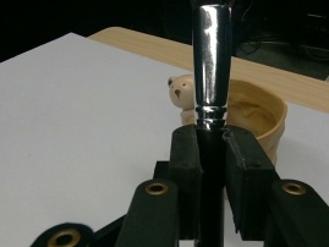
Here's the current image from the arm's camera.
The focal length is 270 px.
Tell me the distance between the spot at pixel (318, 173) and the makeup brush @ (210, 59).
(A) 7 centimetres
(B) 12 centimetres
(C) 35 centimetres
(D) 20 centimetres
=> D
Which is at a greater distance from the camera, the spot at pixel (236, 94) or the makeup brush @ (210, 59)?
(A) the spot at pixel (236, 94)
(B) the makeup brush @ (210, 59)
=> A
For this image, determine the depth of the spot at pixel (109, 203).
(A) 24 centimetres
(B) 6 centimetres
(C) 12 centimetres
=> A
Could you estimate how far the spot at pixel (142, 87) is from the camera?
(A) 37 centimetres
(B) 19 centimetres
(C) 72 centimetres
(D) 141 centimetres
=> A
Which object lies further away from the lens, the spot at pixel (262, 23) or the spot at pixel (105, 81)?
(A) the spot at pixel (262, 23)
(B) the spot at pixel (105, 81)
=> A
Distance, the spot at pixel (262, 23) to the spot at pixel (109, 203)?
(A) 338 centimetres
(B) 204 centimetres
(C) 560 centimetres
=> B
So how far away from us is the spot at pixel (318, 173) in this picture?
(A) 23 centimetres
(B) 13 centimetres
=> A
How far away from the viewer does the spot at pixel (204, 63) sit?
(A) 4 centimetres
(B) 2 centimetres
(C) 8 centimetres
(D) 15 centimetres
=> C
